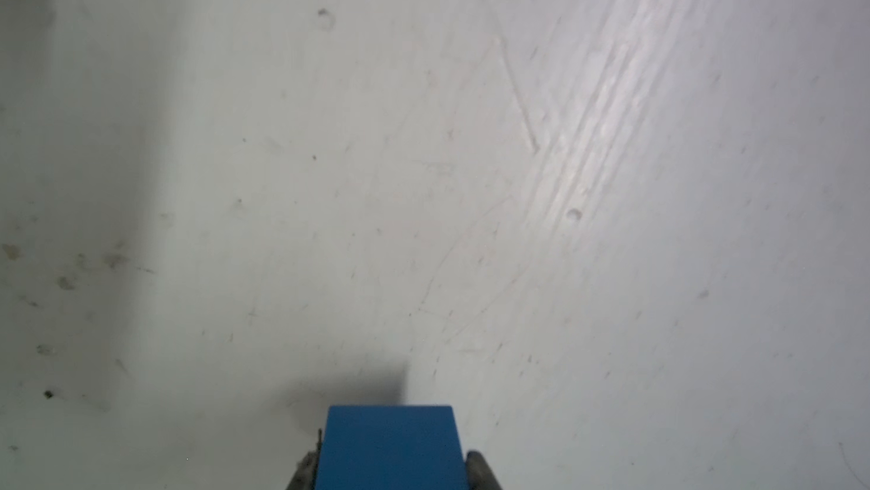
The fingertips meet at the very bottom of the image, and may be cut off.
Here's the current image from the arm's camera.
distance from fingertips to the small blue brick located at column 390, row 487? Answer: approx. 0.019 m
